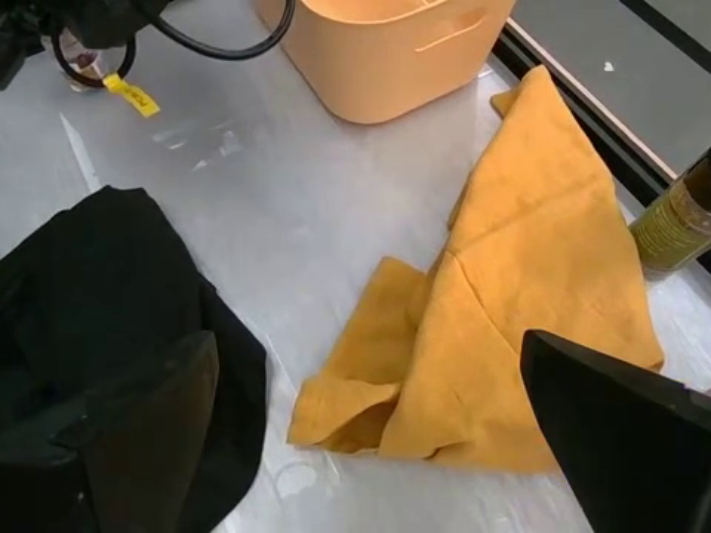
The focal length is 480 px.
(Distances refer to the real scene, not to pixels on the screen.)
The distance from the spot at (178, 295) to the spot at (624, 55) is 170.3cm.
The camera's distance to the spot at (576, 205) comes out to 33.9cm.
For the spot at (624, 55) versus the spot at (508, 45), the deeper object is the spot at (624, 55).
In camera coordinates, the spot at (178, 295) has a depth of 31.8cm.
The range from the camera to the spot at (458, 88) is 42.4cm.
